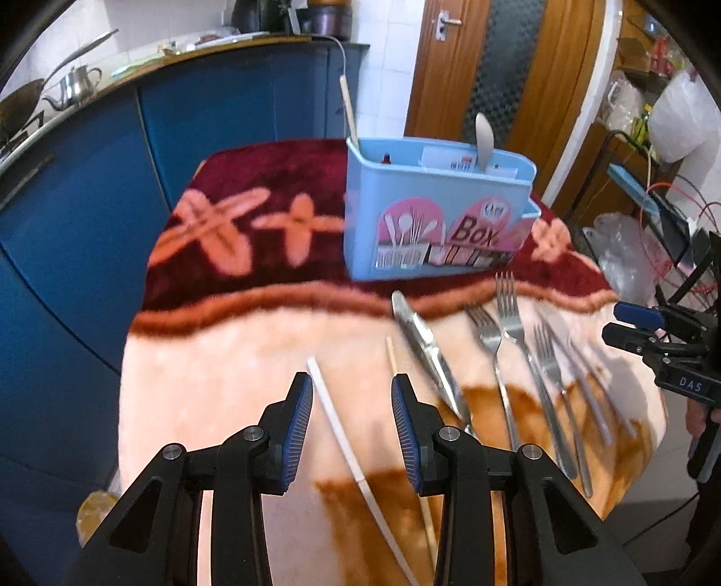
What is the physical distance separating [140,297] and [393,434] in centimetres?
68.9

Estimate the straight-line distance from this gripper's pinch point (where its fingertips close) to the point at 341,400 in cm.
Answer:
5.5

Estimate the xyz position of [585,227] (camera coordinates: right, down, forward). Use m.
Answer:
(0.550, -0.192, 0.471)

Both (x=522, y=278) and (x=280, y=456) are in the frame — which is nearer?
(x=280, y=456)

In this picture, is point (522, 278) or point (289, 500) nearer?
point (289, 500)

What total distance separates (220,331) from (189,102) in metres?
0.614

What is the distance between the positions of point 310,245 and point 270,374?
132mm

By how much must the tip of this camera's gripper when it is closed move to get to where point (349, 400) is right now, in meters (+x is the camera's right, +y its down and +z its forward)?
(-0.003, 0.026, 0.047)

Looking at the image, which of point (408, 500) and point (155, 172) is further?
point (155, 172)

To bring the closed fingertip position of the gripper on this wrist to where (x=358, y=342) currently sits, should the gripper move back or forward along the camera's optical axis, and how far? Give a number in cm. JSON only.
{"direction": "forward", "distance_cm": 7.2}

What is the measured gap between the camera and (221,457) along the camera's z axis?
0.064m

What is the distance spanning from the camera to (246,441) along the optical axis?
0.072m

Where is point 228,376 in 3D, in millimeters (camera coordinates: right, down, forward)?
(-89, 48, 178)

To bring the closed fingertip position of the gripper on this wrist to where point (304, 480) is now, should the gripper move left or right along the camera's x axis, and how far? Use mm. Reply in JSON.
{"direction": "left", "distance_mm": 30}

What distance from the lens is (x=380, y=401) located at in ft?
0.587

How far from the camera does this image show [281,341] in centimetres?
19.7

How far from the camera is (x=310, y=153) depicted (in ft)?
1.249

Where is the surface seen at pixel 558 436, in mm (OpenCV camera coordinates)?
(165, 103, 163)

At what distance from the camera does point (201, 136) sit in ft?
1.711

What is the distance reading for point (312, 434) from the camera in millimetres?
163

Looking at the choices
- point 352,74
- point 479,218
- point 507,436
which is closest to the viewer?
point 507,436

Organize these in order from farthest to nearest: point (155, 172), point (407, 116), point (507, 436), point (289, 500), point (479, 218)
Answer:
point (407, 116)
point (155, 172)
point (479, 218)
point (507, 436)
point (289, 500)

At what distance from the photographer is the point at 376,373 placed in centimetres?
18.9

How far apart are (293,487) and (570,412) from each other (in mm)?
226

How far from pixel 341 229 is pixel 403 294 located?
98 mm

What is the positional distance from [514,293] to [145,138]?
27.51 inches

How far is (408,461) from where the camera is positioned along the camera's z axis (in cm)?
7.9
